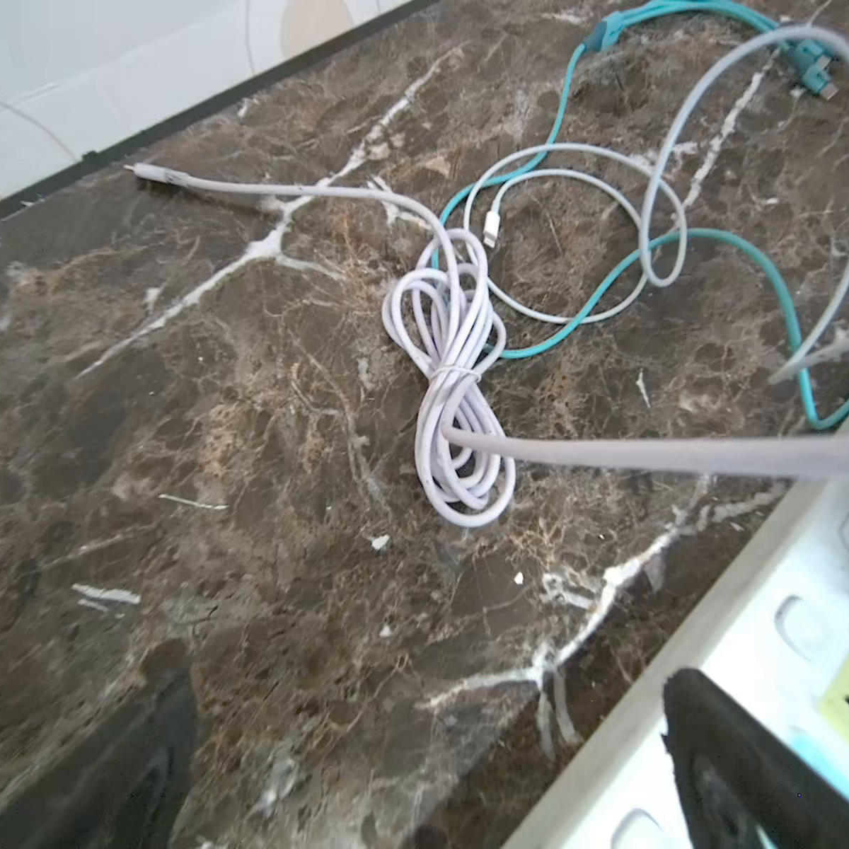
[request] Scanning the photo from its right edge to its left, does the centre come after or before the white power strip?
[reply] after
[request] Which direction should a lid resting on the white power strip be shifted in the image to cover the marble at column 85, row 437 instead, right or left?
[reply] left
[request] If two balls were rolled at equal speed straight from the camera, one to the plug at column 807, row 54 and one to the marble, which object would be hit later, the marble or the plug?
[reply] the plug
[request] Does the marble fail to be nearer the lens than the plug?
[reply] no
[request] If you sort the marble and the plug by negative x ascending, which is at index 0, the marble or the plug?
[reply] the plug
[request] To shove the plug toward the middle of the image, which side of it do you press on, right or left?
[reply] right
